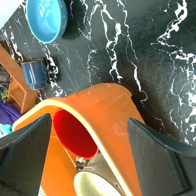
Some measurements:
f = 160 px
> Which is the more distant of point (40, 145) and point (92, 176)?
Point (92, 176).
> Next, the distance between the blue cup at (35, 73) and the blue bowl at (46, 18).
14.5 cm.
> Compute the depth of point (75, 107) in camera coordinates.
20.7 cm.
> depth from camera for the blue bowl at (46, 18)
38.4 cm.
